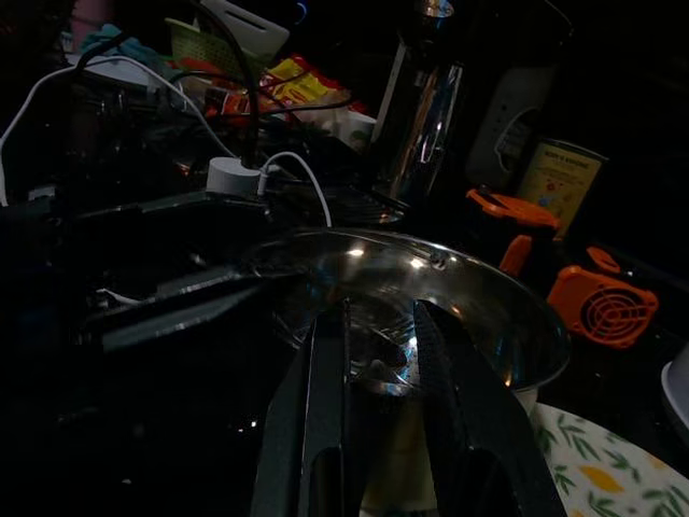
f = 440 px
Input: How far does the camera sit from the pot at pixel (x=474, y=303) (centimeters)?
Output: 23.4cm
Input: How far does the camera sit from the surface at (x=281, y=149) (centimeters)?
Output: 55.0cm
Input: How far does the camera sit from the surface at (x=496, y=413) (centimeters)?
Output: 7.1cm
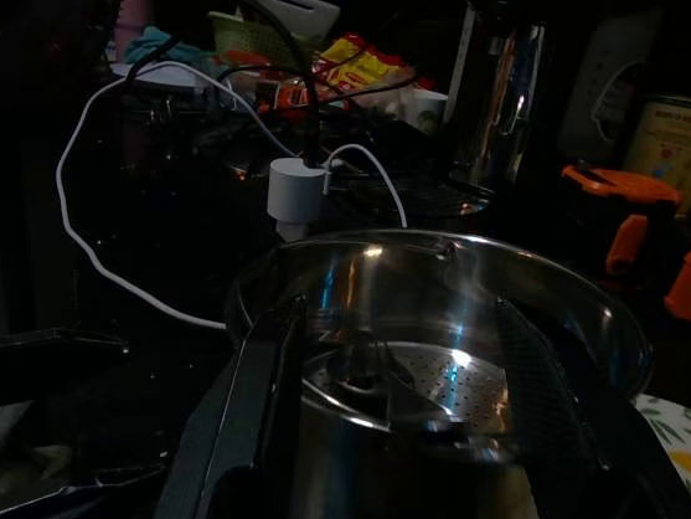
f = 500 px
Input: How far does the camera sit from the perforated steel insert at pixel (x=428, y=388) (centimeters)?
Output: 23.1cm
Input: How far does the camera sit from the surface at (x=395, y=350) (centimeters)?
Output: 24.6cm
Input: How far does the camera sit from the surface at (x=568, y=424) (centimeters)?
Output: 7.3cm
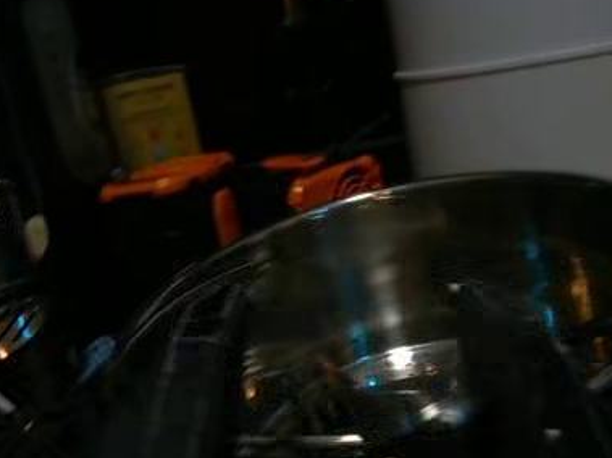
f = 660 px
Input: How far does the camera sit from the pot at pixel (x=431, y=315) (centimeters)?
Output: 23.3cm
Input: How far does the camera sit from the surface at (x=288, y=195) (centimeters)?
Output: 40.4cm
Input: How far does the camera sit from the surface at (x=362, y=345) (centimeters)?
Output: 23.2cm
